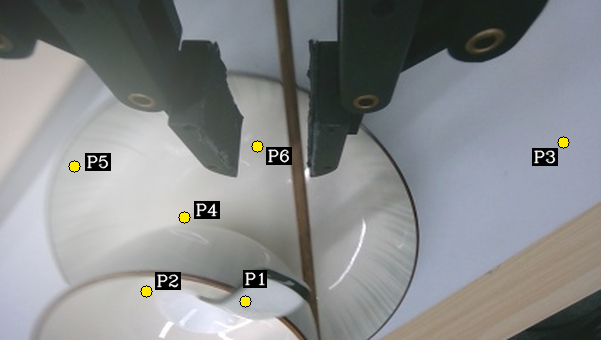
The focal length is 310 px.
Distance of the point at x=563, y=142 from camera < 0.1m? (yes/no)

No.

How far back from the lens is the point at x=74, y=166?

0.139m.

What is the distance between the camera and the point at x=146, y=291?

0.162m.

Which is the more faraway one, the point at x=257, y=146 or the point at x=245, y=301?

The point at x=257, y=146.

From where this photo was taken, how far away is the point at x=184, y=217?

0.171m.

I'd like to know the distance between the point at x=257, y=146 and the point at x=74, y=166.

0.084m.

